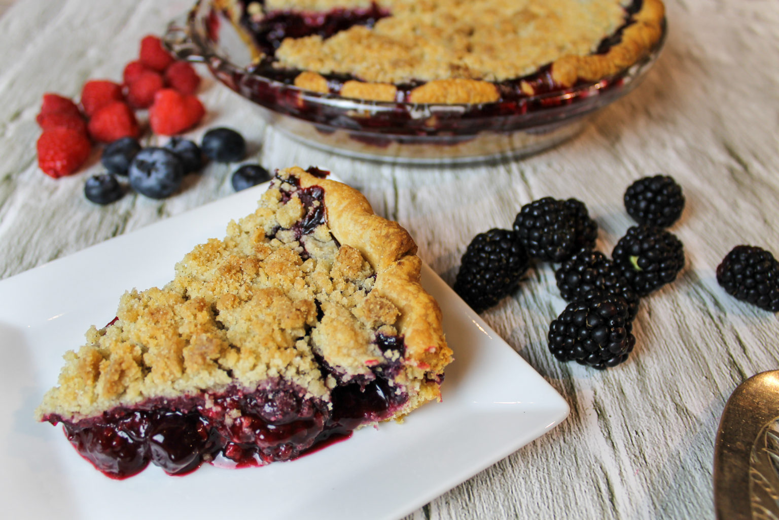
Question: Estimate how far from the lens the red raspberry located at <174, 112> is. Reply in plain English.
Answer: 12.0 inches from the camera.

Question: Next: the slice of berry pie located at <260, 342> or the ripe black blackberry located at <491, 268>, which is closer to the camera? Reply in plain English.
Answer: The slice of berry pie.

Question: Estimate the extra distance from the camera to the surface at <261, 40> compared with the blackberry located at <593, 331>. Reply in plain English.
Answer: Around 4.6 inches, I think.

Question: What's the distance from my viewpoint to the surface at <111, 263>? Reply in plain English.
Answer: Maybe 8.8 inches.

